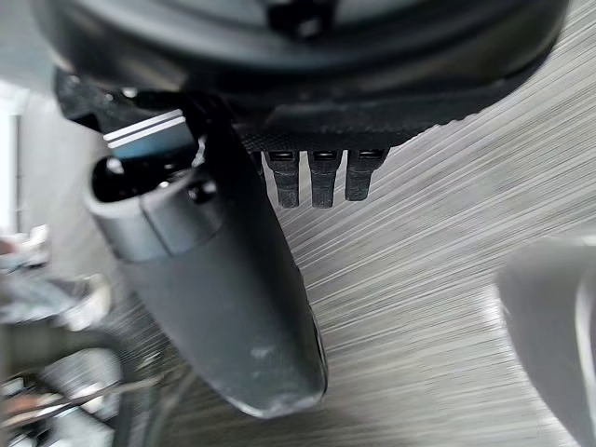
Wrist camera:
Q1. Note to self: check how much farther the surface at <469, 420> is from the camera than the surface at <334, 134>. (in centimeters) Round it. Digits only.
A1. 43

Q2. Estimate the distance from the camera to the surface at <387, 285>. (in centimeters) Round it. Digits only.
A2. 63

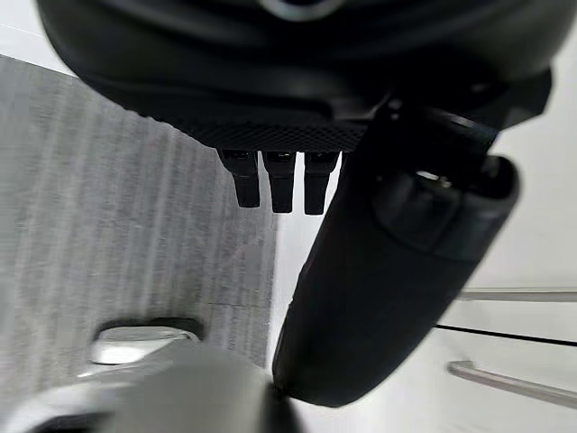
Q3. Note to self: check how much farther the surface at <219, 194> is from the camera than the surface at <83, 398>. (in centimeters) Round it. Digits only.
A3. 56

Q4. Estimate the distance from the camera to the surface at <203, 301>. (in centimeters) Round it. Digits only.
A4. 58

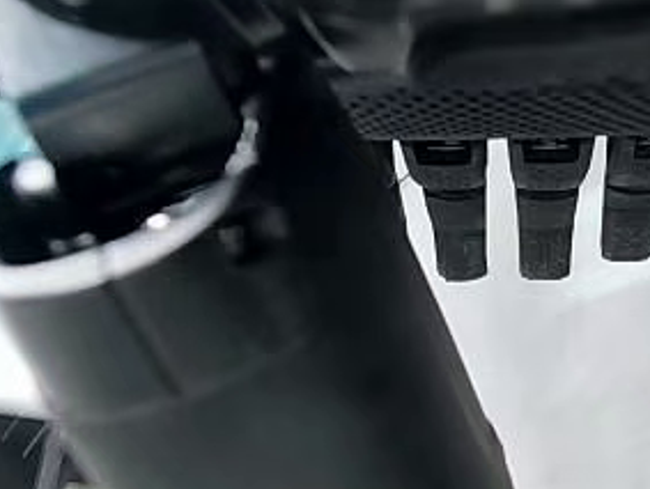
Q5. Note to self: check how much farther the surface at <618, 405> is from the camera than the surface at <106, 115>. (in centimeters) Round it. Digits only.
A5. 69

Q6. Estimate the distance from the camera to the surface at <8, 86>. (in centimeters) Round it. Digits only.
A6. 6

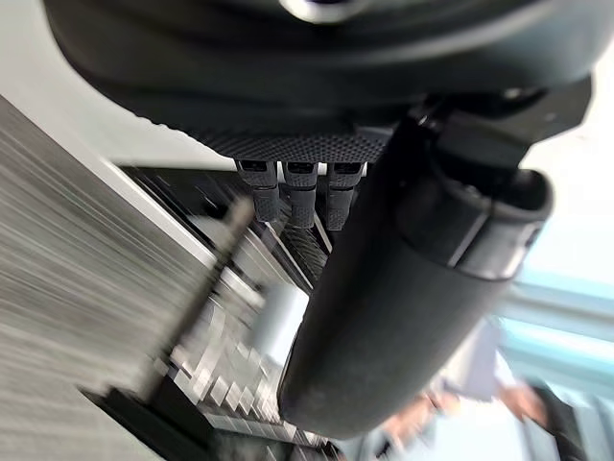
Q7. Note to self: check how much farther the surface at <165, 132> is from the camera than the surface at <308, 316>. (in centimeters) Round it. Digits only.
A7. 31

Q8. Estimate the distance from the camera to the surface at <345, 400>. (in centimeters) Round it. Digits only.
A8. 7

